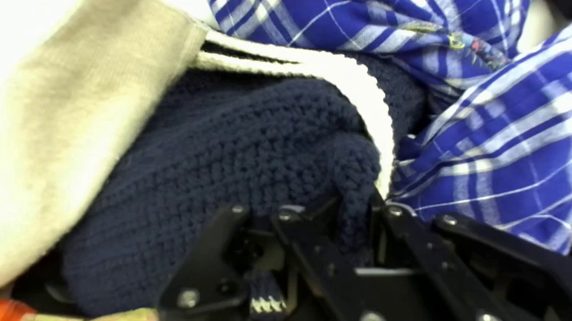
Input: i need the depth for the point at column 486, row 245
Output: ~106 millimeters
Input: How far into the scene is the point at column 449, row 233, counting from the camera?
Output: ~115 millimeters
Input: How far does the point at column 422, row 259 lie from the point of view of this shot?
Output: ~92 millimeters
